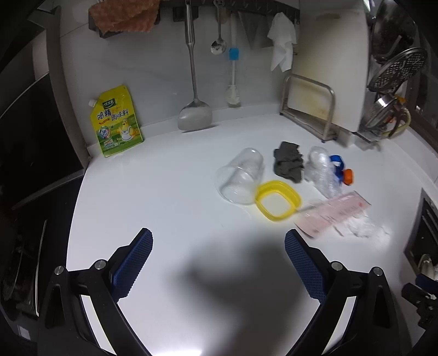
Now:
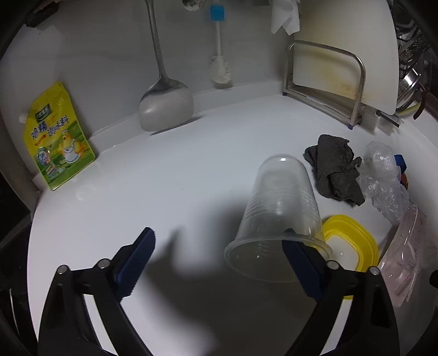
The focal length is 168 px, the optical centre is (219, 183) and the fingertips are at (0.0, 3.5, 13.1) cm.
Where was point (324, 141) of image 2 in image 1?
[282, 145]
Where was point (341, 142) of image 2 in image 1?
[293, 146]
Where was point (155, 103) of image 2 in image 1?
[189, 113]
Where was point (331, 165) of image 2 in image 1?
[281, 157]
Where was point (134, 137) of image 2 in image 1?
[172, 132]
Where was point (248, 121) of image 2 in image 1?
[246, 131]
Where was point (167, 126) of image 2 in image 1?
[194, 129]
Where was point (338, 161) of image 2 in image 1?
[286, 155]
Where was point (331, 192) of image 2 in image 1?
[281, 172]
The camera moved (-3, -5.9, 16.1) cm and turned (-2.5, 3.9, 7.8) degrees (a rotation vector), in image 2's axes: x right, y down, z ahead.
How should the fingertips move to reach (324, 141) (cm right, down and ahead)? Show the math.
Same point in image 1: (282, 145)
Lens distortion: too large to triangulate
Depth by eye ≈ 16.8 cm
Right of the camera ≈ 12.7 cm
Down from the camera ≈ -5.0 cm
From the fingertips = (right, down, depth) - fingertips = (12.7, -5.0, 16.8) - (0.0, 3.5, 13.1) = (12.7, -8.5, 3.7) cm
Between the fingers? no
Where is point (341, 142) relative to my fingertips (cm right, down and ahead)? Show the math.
Same point in image 1: (293, 146)
Lens distortion: too large to triangulate
Depth by eye ≈ 15.7 cm
Right of the camera ≈ 14.6 cm
Down from the camera ≈ -4.8 cm
From the fingertips = (right, down, depth) - fingertips = (14.6, -4.8, 15.7) - (0.0, 3.5, 13.1) = (14.6, -8.3, 2.6) cm
Between the fingers? no
